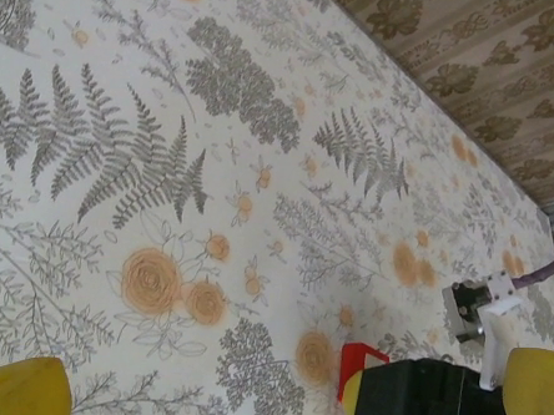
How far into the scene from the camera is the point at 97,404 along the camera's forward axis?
0.25 meters

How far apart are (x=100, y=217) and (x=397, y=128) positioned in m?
0.39

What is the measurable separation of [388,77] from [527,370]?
0.55 meters

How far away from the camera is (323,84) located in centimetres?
48.5

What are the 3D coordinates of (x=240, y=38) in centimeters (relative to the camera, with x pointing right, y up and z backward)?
(-3.1, 14.5, -41.3)

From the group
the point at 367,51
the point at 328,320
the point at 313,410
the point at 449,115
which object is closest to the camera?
the point at 313,410

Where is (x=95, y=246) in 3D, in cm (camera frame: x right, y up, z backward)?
(-10.2, -2.2, -27.3)

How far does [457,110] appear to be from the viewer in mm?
738

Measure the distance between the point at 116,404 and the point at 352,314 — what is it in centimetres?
21.9

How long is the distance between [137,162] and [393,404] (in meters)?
0.22

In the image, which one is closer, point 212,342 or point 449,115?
point 212,342

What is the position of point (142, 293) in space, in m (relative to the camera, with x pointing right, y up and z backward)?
(-0.078, -0.050, -0.285)

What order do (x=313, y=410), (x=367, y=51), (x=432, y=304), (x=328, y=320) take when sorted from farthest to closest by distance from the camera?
(x=367, y=51) > (x=432, y=304) > (x=328, y=320) > (x=313, y=410)

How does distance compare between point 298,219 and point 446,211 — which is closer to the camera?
point 298,219

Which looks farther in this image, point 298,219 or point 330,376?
point 298,219

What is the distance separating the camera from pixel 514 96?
0.70 meters

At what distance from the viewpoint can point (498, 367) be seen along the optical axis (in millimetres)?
309

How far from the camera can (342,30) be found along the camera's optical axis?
0.55 meters

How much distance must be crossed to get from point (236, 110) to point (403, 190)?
24.0 centimetres

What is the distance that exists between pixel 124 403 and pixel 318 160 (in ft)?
0.87

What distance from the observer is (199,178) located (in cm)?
33.8

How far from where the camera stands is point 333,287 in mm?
409

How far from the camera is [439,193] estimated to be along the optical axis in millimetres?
602
